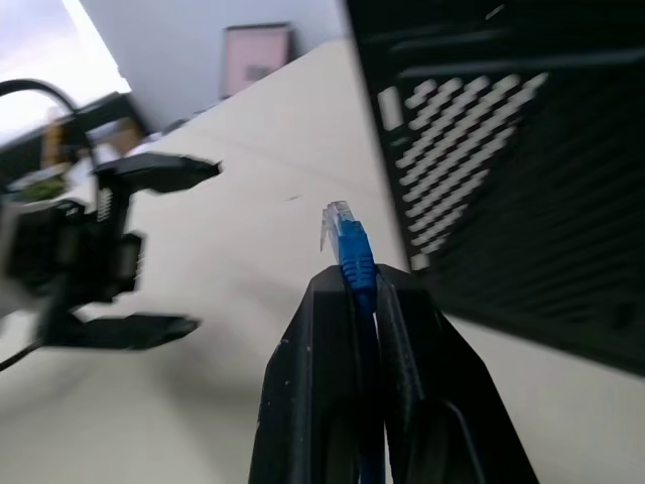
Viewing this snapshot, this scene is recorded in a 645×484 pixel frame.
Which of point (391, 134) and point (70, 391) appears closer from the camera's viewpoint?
point (391, 134)

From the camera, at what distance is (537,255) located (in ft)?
0.638

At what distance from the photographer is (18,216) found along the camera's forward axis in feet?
0.711

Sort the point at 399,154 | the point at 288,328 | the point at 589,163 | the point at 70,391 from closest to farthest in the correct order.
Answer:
the point at 288,328 < the point at 589,163 < the point at 399,154 < the point at 70,391

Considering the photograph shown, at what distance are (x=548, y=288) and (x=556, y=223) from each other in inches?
1.75

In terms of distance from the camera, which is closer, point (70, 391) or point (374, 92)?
point (374, 92)

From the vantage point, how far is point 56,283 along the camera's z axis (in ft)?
0.709

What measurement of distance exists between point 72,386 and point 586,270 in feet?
1.177

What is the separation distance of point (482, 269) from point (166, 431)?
22.2 centimetres

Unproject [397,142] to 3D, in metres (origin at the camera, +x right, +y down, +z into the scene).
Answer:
(0.040, -0.049, 0.196)

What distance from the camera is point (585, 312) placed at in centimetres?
20.2

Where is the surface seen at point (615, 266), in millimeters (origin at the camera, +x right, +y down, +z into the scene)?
(133, 11, 175)

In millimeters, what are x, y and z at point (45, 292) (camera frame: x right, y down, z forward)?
(-149, 28, 216)

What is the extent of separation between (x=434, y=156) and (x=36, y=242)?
0.701 ft

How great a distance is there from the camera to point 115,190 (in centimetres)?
23.8

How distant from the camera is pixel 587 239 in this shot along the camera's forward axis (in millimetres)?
174

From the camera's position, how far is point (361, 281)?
0.087 meters

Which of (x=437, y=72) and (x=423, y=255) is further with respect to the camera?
(x=423, y=255)

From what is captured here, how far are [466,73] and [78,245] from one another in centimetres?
21.9

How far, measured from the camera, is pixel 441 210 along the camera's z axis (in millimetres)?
209

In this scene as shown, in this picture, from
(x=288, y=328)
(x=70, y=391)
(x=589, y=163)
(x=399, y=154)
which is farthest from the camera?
(x=70, y=391)

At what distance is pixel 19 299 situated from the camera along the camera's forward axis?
217 millimetres
